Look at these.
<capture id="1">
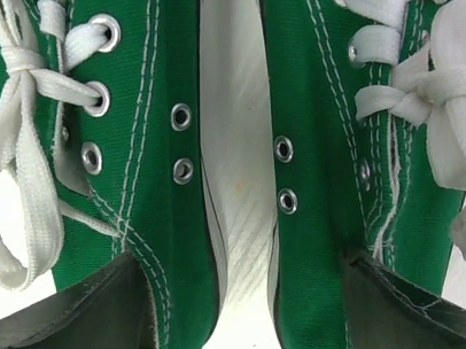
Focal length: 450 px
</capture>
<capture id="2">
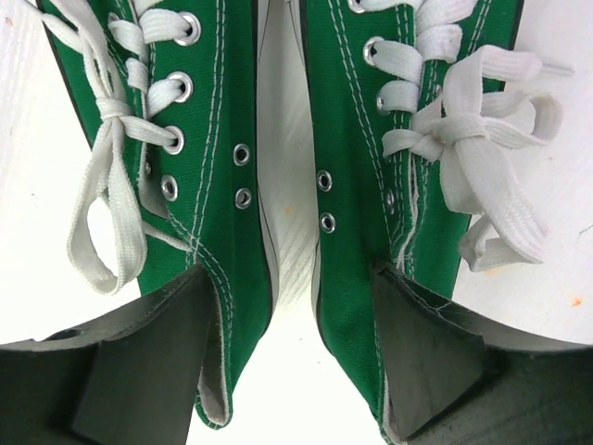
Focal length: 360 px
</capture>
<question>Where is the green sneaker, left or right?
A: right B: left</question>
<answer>B: left</answer>
